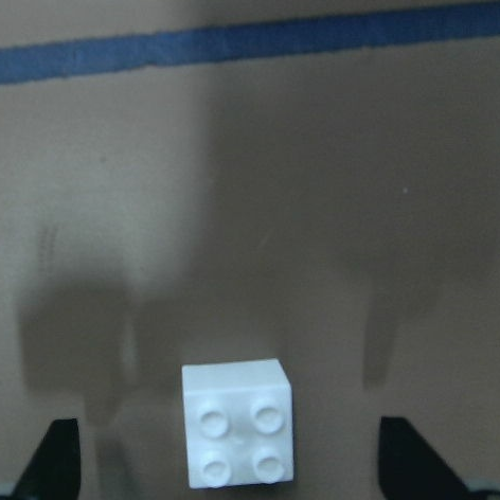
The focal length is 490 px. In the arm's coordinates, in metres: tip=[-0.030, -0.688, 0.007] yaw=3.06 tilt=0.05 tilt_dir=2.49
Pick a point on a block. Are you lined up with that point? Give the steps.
Block: pixel (235, 414)
Going straight down, the gripper lands at: (231, 423)
Gap right in the image ≈ 0.001 m
Gap up in the image ≈ 0.006 m
Image right, in the arm's axes = (cos(yaw), sin(yaw)) = (cos(3.06), sin(3.06)) = (-0.997, 0.082)
Image up, in the arm's axes = (-sin(yaw), cos(yaw)) = (-0.082, -0.997)
Move = gap right × image right + gap up × image up = 0.001 × (-0.997, 0.082) + 0.006 × (-0.082, -0.997) = (-0.001, -0.006) m
New position = tip + move = (-0.030, -0.688) + (-0.001, -0.006) = (-0.031, -0.694) m
Length of the move = √((-0.001)² + (-0.006)²) = 0.006 m
Lined up (within 0.02 m)? 0.006 < 0.02, so yes
